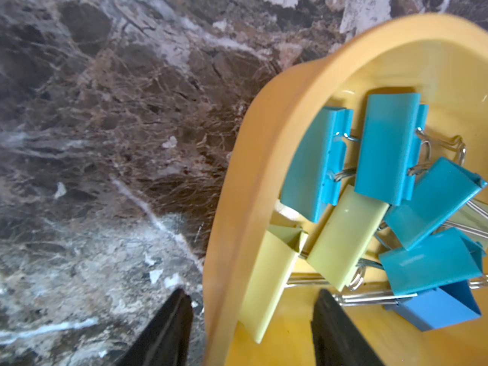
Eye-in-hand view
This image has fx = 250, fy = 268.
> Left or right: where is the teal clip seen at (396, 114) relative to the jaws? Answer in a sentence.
With respect to the fingers, the teal clip seen at (396, 114) is located on the right.
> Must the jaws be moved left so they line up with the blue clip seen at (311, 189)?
no
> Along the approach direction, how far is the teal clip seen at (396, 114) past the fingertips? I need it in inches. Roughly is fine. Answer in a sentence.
Moving straight along its axis, the tool tip reaches the level of the teal clip seen at (396, 114) after 2 in.
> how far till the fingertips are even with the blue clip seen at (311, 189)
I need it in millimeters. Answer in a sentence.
Measured along the approach axis, the fingertips are short of the blue clip seen at (311, 189) by 41 mm.
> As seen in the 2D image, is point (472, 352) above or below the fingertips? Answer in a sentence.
In the 2D image, point (472, 352) is below the fingertips.
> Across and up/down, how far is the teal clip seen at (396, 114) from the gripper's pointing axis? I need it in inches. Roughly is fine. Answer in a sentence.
The alignment correction needed for the teal clip seen at (396, 114) in the gripper's own frame is 3 in to the right and 2 in up.
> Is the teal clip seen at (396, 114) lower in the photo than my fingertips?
No.
